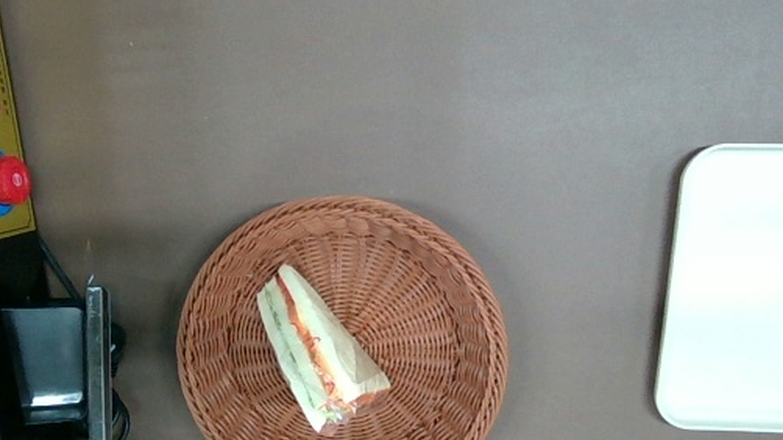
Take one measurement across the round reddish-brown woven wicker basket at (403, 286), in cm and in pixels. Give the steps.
True span ~ 28.9 cm
Edges: (178, 352), (506, 352)
Apparent span = 506 - 178 = 328 px
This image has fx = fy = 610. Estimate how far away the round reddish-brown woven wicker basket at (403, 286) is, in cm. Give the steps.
Depth = focal length * true span / apparent span = 610 * 28.9 / 328 = 53.7 cm
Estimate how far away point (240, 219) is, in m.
0.574
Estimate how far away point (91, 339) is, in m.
0.524
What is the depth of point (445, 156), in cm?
54.6
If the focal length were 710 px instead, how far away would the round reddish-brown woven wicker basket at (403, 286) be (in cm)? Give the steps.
Depth = focal length * true span / apparent span = 710 * 28.9 / 328 = 62.6 cm
